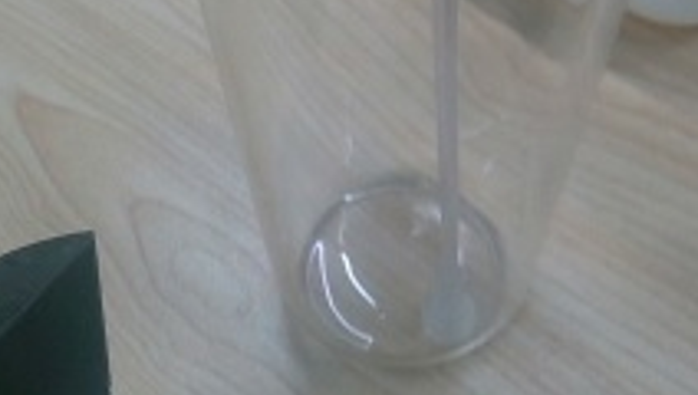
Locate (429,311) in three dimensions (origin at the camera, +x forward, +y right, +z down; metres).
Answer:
(0.141, 0.016, 0.023)

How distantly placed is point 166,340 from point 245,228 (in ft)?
0.11

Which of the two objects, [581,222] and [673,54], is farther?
[673,54]

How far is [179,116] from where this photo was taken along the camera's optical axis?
203 millimetres

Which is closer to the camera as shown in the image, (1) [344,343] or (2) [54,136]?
(1) [344,343]

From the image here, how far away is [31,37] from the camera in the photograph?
0.23m

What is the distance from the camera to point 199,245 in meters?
0.18

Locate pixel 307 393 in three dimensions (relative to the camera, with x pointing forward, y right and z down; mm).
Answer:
(153, -9, 42)

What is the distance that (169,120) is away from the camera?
0.20 m

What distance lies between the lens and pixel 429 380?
15.4cm

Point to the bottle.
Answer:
[406,130]

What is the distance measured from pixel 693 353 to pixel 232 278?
10.6 centimetres

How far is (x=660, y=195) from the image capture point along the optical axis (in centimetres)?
17.9

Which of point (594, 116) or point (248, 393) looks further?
point (594, 116)

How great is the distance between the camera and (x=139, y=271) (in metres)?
0.17

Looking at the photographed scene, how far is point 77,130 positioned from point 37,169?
0.052ft

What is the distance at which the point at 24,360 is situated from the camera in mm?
74

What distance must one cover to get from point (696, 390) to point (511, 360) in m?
0.04
